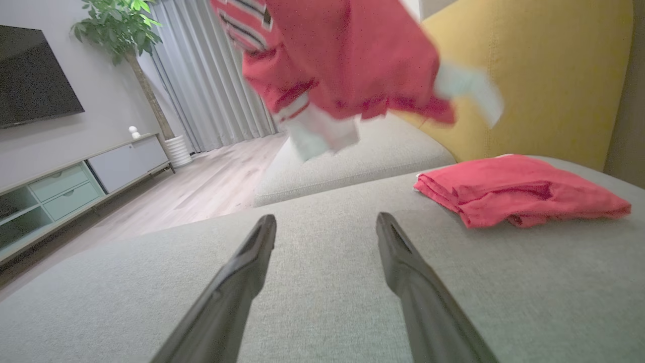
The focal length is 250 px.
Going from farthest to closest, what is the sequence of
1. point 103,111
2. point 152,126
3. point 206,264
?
point 152,126 → point 103,111 → point 206,264

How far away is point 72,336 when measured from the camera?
27.7 centimetres

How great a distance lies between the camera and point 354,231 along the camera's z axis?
0.32 metres

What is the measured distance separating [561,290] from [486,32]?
0.51 meters

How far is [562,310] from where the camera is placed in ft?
0.58

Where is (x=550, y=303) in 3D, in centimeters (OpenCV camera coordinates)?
(17.6, 7.9, 18.4)

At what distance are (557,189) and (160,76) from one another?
4439mm

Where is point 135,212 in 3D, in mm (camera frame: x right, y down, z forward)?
(-1517, 83, 1986)

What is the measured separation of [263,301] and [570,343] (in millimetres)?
246

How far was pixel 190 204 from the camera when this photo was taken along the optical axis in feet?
5.96

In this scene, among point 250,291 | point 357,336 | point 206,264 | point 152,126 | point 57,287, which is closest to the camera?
point 250,291

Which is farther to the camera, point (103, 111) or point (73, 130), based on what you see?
point (103, 111)

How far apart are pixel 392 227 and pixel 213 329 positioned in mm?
67

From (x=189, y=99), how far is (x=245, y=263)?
13.990ft

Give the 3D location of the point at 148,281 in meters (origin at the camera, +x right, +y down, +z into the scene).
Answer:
(-0.238, 0.109, 0.334)

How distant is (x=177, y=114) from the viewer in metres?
3.65

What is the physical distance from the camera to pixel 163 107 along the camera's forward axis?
3.43m

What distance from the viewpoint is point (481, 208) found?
0.25 metres

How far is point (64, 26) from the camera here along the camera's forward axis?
222.8 cm

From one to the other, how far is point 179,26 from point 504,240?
4301mm

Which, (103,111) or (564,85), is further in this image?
(103,111)

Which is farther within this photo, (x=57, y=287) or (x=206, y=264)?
(x=57, y=287)

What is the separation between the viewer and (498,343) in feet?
0.56
